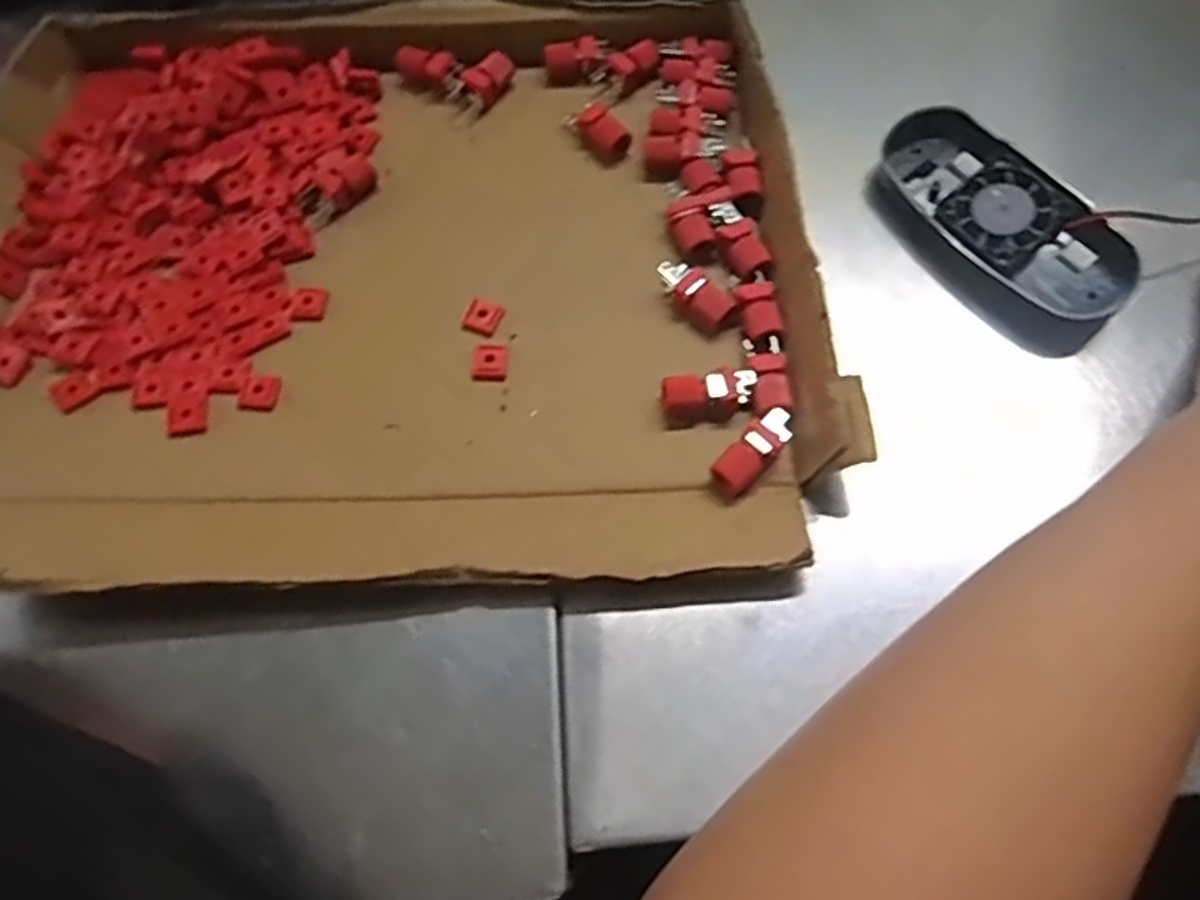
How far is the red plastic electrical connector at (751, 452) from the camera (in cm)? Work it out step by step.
Edge pixels: (789, 412), (718, 491)
Real span: about 3.8 cm
Span in the image = sqrt((789 - 718)^2 + (491 - 412)^2) = 106 px
Focal length: about 840 px
Distance from the camera = focal length * real span / span in the image = 840 * 3.8 / 106 = 30.1 cm
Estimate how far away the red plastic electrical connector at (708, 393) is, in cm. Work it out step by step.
Edge pixels: (659, 398), (753, 391)
Real span: about 3.5 cm
Span in the image = sqrt((753 - 659)^2 + (398 - 391)^2) = 94 px
Distance from the camera = focal length * real span / span in the image = 840 * 3.5 / 94 = 31.3 cm
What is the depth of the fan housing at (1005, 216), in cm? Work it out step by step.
Edge pixels: (883, 138), (1108, 323)
Real span: about 12.2 cm
Span in the image = sqrt((1108 - 883)^2 + (323 - 138)^2) = 291 px
Distance from the camera = focal length * real span / span in the image = 840 * 12.2 / 291 = 35.2 cm
